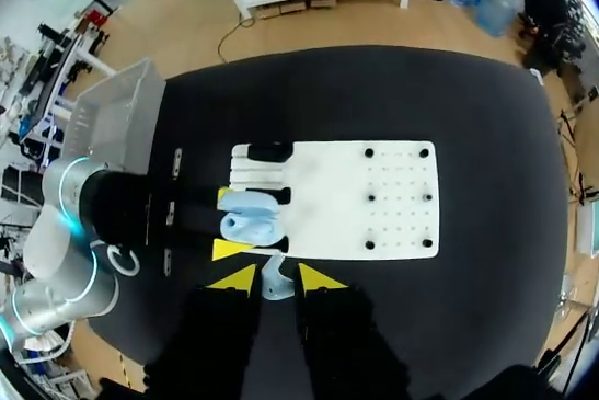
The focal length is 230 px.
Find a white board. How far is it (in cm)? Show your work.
Location: (332, 220)
Edges: (335, 141), (335, 259)
Apparent size = 259 - 141 = 118 px
Real size ≈ 15.7 cm
Depth = focal length · real size / apparent size = 230 · 15.7 / 118 = 30.6 cm
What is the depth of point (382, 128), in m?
0.303
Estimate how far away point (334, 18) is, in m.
1.218
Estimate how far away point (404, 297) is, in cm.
25.6
